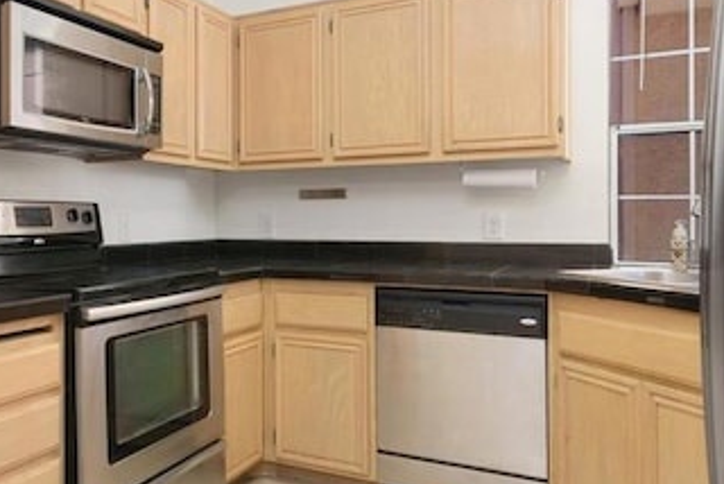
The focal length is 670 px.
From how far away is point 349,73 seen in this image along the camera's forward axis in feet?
10.2

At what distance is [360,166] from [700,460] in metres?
1.74

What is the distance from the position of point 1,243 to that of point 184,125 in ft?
3.52

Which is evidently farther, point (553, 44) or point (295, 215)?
point (295, 215)

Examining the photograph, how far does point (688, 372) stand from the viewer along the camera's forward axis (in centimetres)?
217

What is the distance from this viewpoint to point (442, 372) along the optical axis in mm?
2754

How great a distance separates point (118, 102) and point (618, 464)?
208 cm

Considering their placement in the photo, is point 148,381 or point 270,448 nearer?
point 148,381

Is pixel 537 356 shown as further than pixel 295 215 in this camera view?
No

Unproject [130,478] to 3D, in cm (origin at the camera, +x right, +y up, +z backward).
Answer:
(-72, -73, -201)

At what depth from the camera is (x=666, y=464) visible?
7.42 feet

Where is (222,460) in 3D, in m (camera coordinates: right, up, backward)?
(-0.54, -0.83, -2.54)

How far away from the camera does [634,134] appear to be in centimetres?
315

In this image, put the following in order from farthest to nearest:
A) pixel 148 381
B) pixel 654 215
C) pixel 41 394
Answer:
pixel 654 215
pixel 148 381
pixel 41 394

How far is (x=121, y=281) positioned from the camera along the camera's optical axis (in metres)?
2.03

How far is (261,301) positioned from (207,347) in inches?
19.9

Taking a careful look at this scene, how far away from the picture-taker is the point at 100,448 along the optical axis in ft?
6.16

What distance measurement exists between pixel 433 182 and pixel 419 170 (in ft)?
0.27

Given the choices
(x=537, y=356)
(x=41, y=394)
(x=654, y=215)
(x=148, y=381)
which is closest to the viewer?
(x=41, y=394)

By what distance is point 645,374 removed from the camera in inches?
91.0

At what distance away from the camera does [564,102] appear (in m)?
2.92

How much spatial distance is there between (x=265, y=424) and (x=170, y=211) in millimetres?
1141

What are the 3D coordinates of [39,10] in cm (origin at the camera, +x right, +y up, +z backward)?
(-101, 73, -190)
